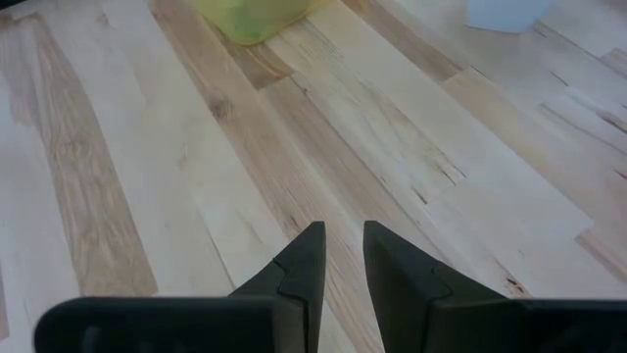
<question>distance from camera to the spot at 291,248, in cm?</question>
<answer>8.2</answer>
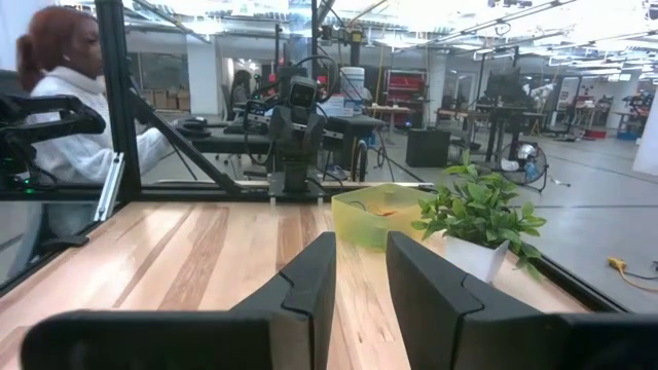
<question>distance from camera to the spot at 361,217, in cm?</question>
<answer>54.9</answer>
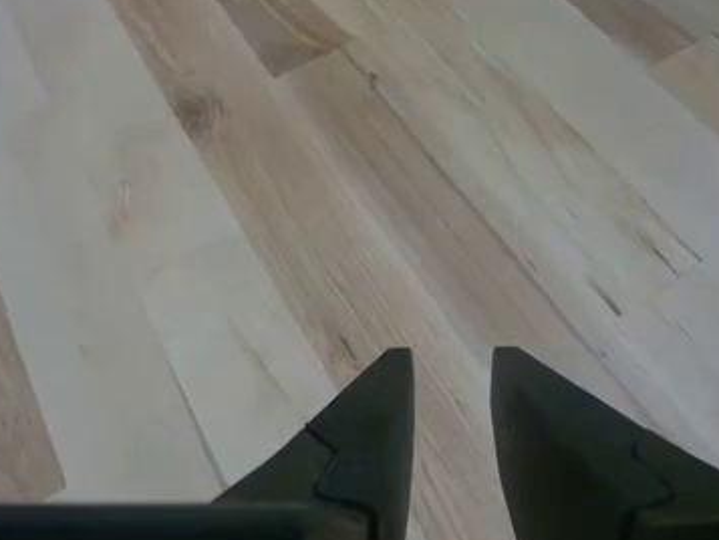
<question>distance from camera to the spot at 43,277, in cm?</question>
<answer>24.6</answer>
